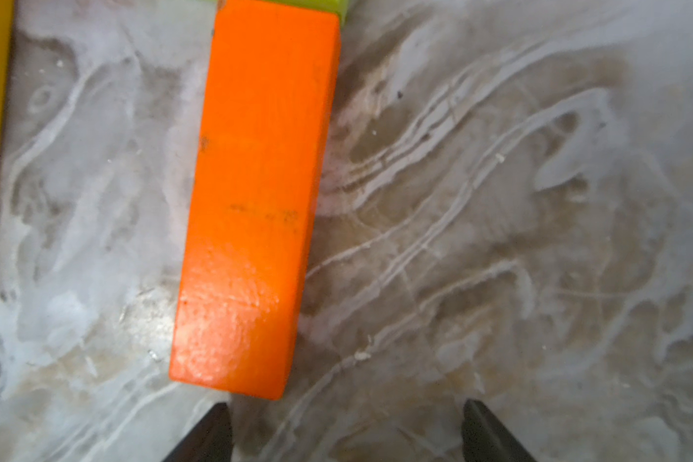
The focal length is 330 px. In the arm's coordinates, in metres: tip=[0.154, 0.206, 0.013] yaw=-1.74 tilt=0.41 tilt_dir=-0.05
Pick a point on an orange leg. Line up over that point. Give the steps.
Orange leg: pixel (257, 194)
Spot straight below the gripper: (351, 414)
Error right in the image: about -0.022 m
Error up in the image: about 0.060 m
Image right, in the arm's axes = (cos(yaw), sin(yaw)) = (cos(-1.74), sin(-1.74)) = (-0.168, -0.986)
Image up, in the arm's axes = (-sin(yaw), cos(yaw)) = (0.986, -0.168)
Move = error right * image right + error up * image up = -0.022 * (-0.168, -0.986) + 0.060 * (0.986, -0.168) = (0.063, 0.012) m
Target = tip + move = (0.154, 0.206) + (0.063, 0.012) = (0.217, 0.218) m
Length of the move = sqrt(0.063^2 + 0.012^2) = 0.064 m
Lined up before moving (within 0.02 m)? 0.064 >= 0.02, so no
